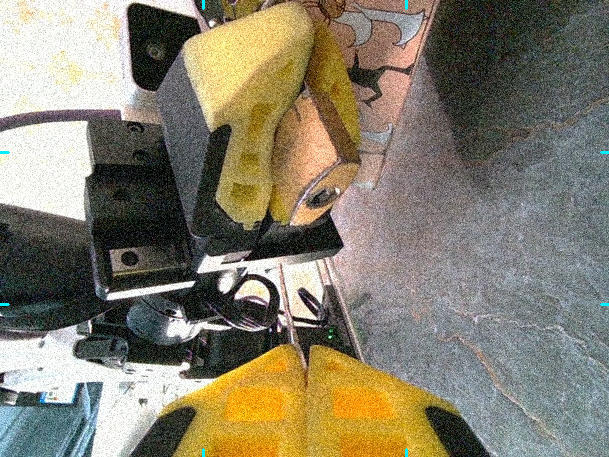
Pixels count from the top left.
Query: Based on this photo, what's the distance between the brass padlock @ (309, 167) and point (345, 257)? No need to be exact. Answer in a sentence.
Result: The distance of the brass padlock @ (309, 167) from point (345, 257) is about 34 centimeters.
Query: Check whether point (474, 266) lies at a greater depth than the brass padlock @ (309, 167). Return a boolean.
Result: True
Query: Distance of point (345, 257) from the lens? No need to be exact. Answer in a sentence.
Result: Point (345, 257) appears at a camera distance of 43 centimeters.
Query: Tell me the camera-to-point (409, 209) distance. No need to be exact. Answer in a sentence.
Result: The z-distance from the camera to point (409, 209) is 26 centimeters.
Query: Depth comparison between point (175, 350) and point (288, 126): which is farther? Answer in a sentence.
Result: Of point (175, 350) and point (288, 126), the more distant from the viewpoint is point (175, 350).
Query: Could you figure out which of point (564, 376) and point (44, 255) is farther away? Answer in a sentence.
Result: Looking at point (564, 376) and point (44, 255), the one further back is point (44, 255).
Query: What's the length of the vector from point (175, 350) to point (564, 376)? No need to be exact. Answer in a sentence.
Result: The actual distance between point (175, 350) and point (564, 376) is close to 21 centimeters.
